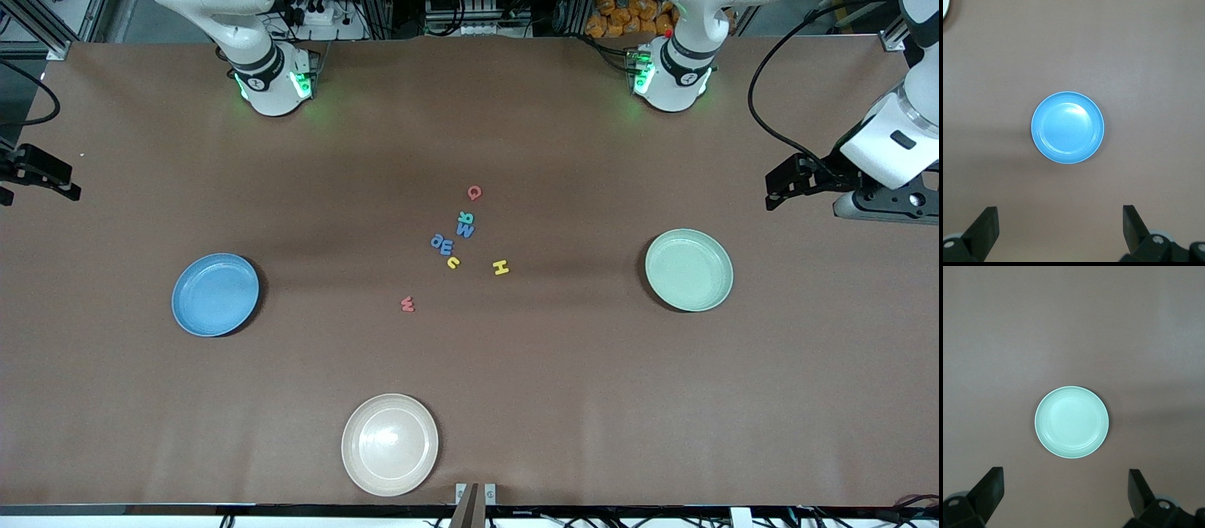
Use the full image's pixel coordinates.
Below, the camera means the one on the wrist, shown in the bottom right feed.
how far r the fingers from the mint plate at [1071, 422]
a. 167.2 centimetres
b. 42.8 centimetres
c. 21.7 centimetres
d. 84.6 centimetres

b.

